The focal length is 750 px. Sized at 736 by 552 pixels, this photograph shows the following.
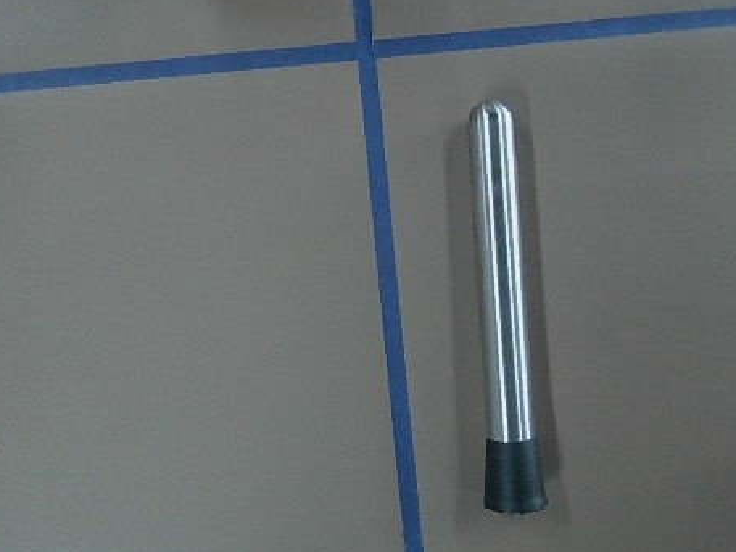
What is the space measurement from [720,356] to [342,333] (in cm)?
20.4

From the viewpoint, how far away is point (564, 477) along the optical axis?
40.3 centimetres

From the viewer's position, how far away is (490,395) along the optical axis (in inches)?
15.32

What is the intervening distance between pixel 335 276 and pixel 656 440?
0.19 metres

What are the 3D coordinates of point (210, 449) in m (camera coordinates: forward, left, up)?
(0.405, 0.084, -0.092)

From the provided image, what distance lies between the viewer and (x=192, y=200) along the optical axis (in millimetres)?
399

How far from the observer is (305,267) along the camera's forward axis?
15.75 inches

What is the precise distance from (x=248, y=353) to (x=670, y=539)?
9.75 inches

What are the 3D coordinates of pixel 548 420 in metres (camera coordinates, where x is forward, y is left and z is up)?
(0.402, -0.097, -0.078)

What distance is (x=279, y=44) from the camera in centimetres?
39.4

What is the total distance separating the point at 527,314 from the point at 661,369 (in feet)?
0.26

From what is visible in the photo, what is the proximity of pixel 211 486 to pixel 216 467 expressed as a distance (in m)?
0.01

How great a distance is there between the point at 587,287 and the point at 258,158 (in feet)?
0.62

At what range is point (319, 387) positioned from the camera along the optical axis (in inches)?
15.86

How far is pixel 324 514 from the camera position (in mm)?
406

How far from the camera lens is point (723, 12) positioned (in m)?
0.39

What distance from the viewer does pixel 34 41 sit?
0.40 m

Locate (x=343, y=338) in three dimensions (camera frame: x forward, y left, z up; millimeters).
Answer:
(401, 13, -33)
